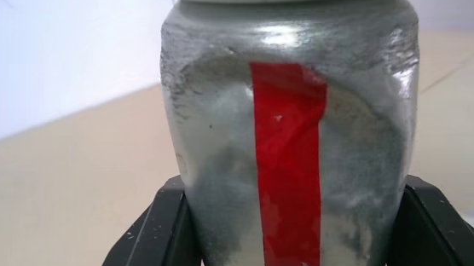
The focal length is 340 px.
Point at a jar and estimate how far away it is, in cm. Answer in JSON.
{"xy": [287, 210], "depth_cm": 6.3}
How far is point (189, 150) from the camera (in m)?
0.07
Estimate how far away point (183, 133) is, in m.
0.06
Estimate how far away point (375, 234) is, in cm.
7.1
